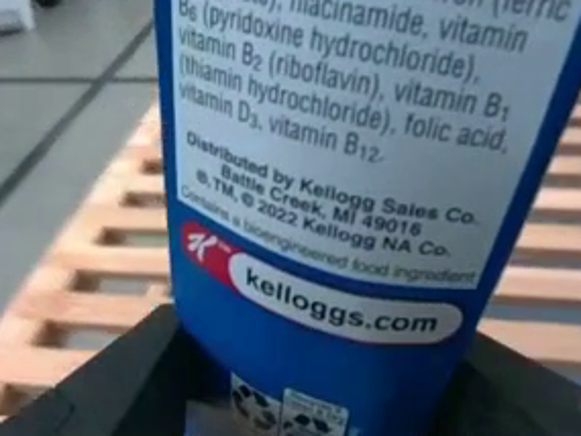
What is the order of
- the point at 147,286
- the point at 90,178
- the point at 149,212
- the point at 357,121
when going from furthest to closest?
the point at 90,178 → the point at 149,212 → the point at 147,286 → the point at 357,121

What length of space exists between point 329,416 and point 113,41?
3.775 meters

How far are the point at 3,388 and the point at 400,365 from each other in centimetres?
15.1

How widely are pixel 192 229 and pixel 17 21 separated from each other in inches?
164.90

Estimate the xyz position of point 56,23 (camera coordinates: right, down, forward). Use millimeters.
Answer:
(-1425, -1180, 3892)

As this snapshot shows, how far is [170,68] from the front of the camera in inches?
2.72

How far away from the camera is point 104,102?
2928mm

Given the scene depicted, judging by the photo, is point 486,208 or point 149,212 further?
point 149,212

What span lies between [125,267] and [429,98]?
0.192 meters

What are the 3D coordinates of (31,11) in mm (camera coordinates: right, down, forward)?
(-1548, -1235, 3817)

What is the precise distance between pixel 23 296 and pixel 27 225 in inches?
81.67

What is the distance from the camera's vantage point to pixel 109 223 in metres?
0.256

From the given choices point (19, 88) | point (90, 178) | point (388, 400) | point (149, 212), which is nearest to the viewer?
point (388, 400)

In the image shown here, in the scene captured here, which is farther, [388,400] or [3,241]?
[3,241]

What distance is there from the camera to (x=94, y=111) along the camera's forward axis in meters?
2.870

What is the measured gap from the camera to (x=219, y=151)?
7.0 centimetres

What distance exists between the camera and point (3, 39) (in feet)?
12.105

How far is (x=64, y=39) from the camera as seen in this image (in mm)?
3653

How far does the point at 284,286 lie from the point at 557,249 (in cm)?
18.2

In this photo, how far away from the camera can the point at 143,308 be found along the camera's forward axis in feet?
0.699

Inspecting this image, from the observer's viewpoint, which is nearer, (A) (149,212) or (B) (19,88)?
(A) (149,212)

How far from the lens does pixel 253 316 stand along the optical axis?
0.080 m

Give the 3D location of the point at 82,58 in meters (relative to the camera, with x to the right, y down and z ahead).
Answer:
(-1.101, -0.844, 3.402)
